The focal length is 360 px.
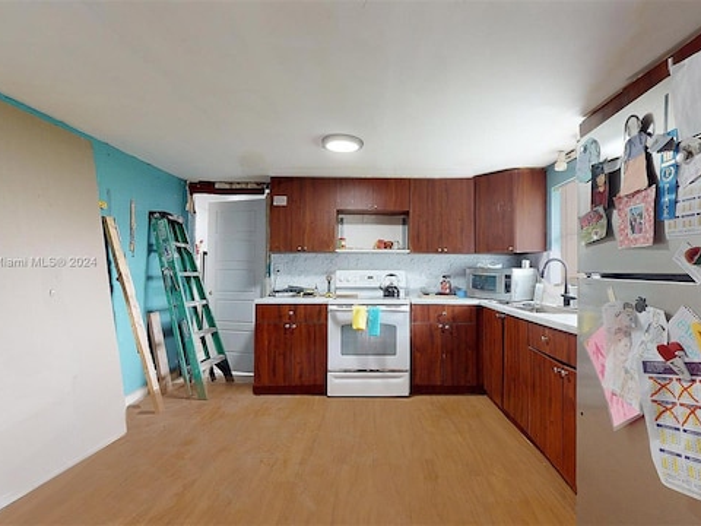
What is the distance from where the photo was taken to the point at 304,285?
410 cm

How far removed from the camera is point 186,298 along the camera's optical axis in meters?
3.64

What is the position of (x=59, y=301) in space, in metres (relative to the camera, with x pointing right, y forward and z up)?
(-1.75, 2.33, -0.23)

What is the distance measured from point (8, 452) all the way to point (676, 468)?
2793mm

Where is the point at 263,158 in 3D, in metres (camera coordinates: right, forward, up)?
(-0.74, 3.22, 0.92)

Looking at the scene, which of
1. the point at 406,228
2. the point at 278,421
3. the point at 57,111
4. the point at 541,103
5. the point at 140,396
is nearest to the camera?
the point at 541,103

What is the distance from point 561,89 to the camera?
1.83 meters

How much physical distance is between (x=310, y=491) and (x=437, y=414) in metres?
1.33

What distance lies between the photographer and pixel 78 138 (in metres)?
2.58

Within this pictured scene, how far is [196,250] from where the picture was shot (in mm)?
4425

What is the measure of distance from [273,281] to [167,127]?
1954 mm

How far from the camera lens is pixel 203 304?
385 centimetres

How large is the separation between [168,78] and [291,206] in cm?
197

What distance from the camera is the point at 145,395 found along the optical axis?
342cm

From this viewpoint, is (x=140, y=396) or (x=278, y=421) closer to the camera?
(x=278, y=421)

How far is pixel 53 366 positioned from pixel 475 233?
137 inches

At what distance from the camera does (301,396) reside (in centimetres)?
337

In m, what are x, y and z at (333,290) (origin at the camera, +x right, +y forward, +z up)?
(-0.17, 4.03, -0.30)

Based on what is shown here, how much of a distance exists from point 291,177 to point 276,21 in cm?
239

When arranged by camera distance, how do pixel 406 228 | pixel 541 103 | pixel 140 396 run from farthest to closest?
pixel 406 228, pixel 140 396, pixel 541 103

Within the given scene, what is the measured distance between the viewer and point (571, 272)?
288cm

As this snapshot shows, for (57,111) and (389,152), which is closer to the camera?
(57,111)

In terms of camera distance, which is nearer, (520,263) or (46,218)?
(46,218)
